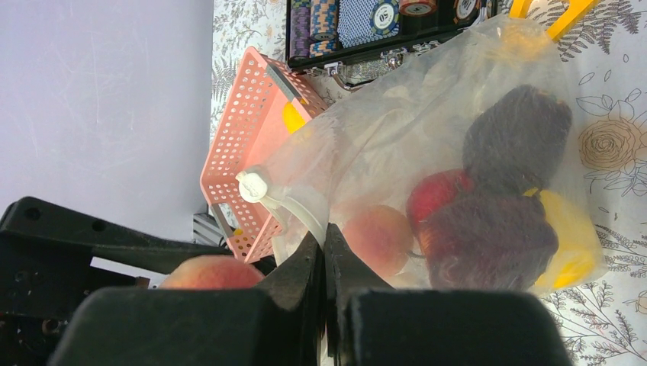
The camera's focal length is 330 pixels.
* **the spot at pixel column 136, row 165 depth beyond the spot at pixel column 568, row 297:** 477 mm.
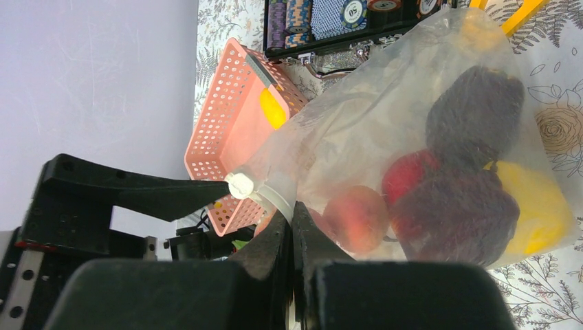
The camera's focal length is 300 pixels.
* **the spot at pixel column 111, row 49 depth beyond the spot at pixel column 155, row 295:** 672 mm.
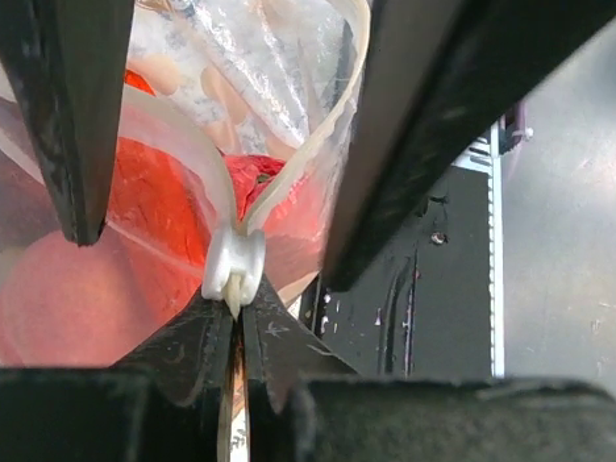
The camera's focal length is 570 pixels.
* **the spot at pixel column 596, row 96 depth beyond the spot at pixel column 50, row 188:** 436 mm.
